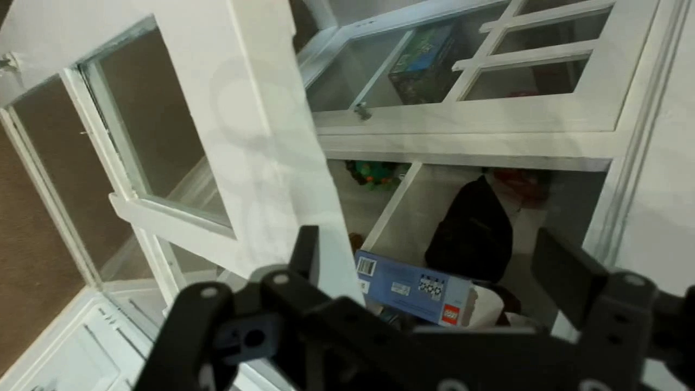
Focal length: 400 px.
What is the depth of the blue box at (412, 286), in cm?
50.4
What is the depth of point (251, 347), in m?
0.115
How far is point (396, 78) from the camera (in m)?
0.996
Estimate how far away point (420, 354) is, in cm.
7.7
